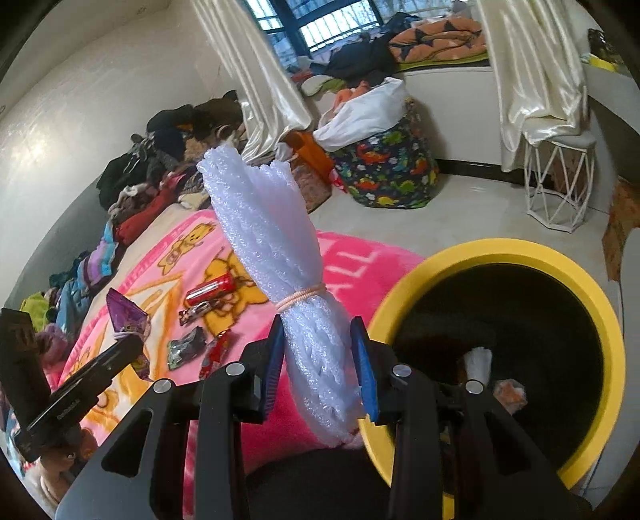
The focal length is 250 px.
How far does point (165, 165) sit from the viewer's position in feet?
4.577

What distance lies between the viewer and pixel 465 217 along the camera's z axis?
0.988 meters

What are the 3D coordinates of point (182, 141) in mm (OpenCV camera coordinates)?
(-961, -853, 1384)

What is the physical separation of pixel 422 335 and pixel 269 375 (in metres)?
0.218

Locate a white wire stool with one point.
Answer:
(558, 187)

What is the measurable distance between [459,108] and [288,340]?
135.8 centimetres

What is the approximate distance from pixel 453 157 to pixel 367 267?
1255mm

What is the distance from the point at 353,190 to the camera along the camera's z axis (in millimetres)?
1264

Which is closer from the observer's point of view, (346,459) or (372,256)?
(346,459)

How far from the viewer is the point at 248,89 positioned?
4.442 feet

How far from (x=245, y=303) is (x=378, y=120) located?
907mm

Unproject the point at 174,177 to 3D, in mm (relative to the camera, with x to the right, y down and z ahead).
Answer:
(-1021, -606, 1452)

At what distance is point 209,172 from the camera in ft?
0.321

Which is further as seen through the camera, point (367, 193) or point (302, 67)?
point (302, 67)

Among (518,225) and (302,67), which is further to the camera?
(302,67)

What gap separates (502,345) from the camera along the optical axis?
0.276 meters

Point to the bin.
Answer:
(600, 320)

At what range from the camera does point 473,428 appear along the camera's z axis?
0.142ft

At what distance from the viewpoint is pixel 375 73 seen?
0.983m
